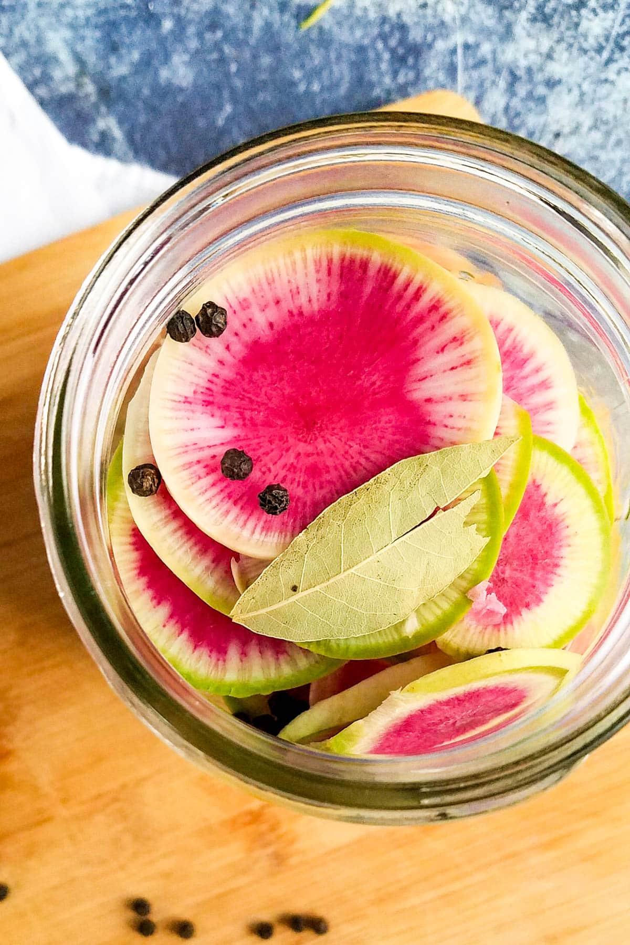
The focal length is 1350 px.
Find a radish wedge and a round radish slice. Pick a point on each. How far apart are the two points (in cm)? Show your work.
Radish wedge: at (458, 704), depth ≈ 20.2 cm
Round radish slice: at (316, 384), depth ≈ 20.0 cm
Difference in the image plane ≈ 5.2 cm
Depth difference = 20.2 − 20.0 = 0.2 cm
Straight-line distance = √(difference in the image plane² + depth difference²) = √(5.2² + 0.2²) = 5.2 cm
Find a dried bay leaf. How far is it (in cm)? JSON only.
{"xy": [373, 550], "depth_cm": 19.6}
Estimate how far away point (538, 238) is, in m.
0.22
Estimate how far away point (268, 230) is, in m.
0.22
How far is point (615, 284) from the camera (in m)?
0.21
